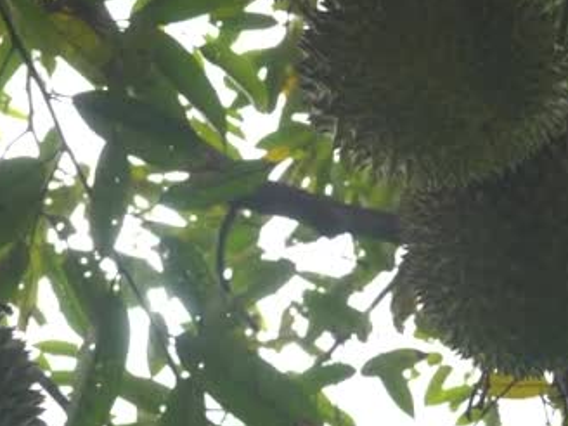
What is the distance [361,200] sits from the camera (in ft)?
11.0

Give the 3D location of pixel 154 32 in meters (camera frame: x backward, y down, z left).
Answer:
(-2.17, -0.32, 0.23)

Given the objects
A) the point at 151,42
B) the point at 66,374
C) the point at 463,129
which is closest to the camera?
the point at 463,129

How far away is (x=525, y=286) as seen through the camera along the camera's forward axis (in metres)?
1.93

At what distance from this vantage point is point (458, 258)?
2.01 metres

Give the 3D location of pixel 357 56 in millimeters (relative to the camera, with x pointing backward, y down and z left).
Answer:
(-1877, -239, -112)

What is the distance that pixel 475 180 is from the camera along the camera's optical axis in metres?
1.99

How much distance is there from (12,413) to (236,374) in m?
0.44

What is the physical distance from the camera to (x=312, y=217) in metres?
2.52

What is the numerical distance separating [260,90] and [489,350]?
1.03 metres

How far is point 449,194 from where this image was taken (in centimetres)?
206

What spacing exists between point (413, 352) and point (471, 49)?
126 centimetres

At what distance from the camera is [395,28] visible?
72.9 inches

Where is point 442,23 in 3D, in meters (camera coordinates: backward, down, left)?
(-1.83, -0.28, -0.24)

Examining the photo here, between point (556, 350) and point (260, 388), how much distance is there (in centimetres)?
47

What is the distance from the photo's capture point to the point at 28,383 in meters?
1.66

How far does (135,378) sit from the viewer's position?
2468 millimetres

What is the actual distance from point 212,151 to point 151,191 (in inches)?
34.0

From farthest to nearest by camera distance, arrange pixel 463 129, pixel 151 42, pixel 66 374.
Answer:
pixel 66 374 > pixel 151 42 > pixel 463 129

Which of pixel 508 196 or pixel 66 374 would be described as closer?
pixel 508 196

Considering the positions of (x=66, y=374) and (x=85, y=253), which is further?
(x=66, y=374)

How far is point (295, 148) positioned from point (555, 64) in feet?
4.44
